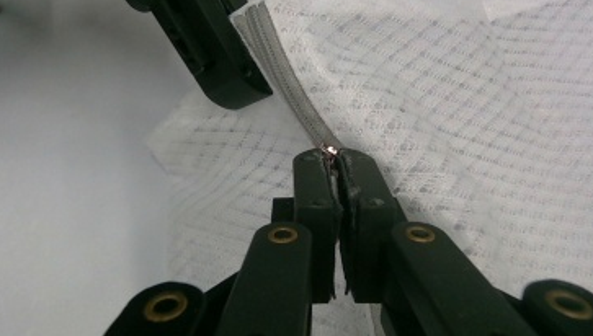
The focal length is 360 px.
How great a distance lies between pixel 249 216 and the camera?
0.130 metres

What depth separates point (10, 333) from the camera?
145 millimetres

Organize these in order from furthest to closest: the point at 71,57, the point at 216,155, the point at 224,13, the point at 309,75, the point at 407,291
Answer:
the point at 71,57 → the point at 216,155 → the point at 224,13 → the point at 309,75 → the point at 407,291

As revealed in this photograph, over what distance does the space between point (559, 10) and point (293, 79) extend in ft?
0.495

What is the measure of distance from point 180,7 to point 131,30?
0.113 meters

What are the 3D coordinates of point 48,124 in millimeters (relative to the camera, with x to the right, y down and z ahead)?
(-130, -23, 190)

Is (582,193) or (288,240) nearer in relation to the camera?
(288,240)

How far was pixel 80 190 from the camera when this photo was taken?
169 mm

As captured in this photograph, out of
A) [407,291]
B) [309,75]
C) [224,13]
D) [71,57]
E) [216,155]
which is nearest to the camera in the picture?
[407,291]

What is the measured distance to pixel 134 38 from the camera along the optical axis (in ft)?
0.680

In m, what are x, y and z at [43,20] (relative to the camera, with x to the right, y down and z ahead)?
(-0.160, -0.093, 0.229)

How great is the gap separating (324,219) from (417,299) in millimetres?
25

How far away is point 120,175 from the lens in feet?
0.551

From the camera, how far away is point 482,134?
5.63 inches

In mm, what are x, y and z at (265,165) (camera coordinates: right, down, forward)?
(-11, -1, 124)

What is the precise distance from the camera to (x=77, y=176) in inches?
6.78

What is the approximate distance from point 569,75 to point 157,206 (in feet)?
0.611

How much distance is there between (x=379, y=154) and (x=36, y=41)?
23.2 centimetres

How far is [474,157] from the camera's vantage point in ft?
0.455

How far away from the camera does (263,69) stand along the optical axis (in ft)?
0.332

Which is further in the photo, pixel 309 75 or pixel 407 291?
pixel 309 75

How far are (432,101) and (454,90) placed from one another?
13 mm

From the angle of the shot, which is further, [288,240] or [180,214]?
[180,214]
